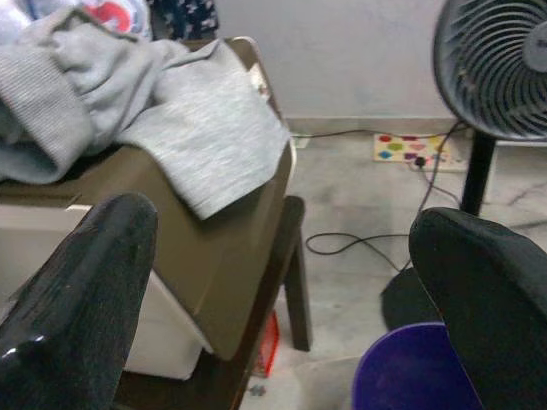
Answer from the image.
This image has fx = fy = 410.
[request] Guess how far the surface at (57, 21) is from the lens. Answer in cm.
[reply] ~27.7cm
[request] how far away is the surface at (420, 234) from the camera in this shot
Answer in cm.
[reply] ~10.2cm
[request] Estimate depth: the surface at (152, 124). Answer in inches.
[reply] ~12.7in
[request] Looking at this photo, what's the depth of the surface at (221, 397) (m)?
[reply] ~0.466m
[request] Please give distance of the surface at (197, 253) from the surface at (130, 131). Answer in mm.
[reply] ~111mm
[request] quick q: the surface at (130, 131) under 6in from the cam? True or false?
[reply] false
